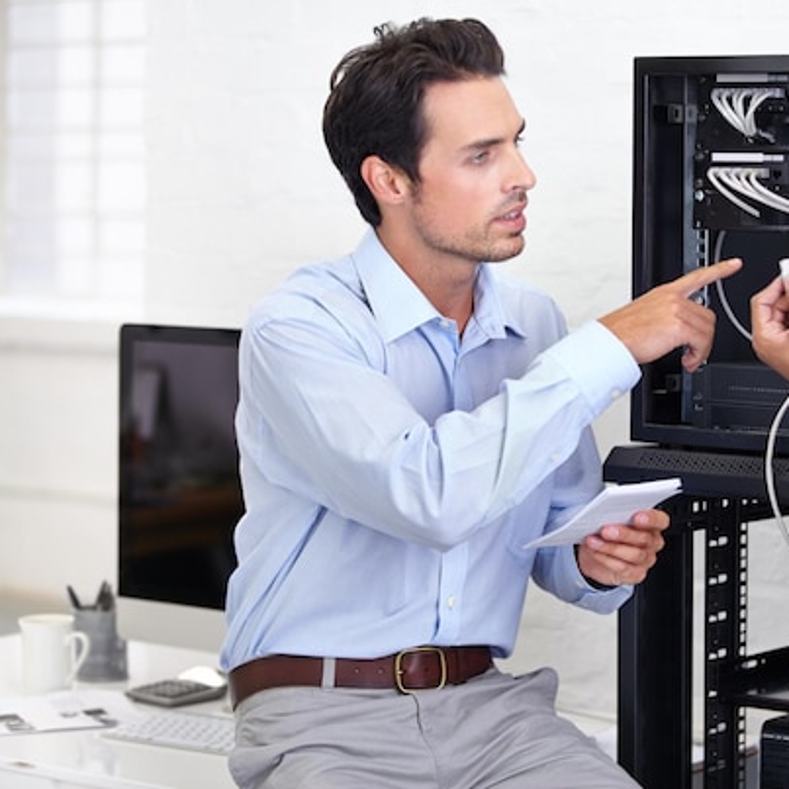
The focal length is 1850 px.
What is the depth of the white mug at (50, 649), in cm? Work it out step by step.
Opposite edges: (54, 613), (54, 691)
True span ≈ 11.8 cm
Span in pixels = 691 - 613 = 78 px
Depth = focal length × true span / span in pixels = 1850 × 11.8 / 78 = 279.9 cm
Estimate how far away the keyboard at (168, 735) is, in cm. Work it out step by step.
Opposite edges: (104, 732), (230, 749)
True span ≈ 17.8 cm
Span in pixels = √((230 - 104)² + (749 - 732)²) = 127 px
Depth = focal length × true span / span in pixels = 1850 × 17.8 / 127 = 259.3 cm
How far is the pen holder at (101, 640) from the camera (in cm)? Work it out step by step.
Opposite edges: (100, 610), (100, 684)
True span ≈ 11.8 cm
Span in pixels = 684 - 610 = 74 px
Depth = focal length × true span / span in pixels = 1850 × 11.8 / 74 = 295.0 cm
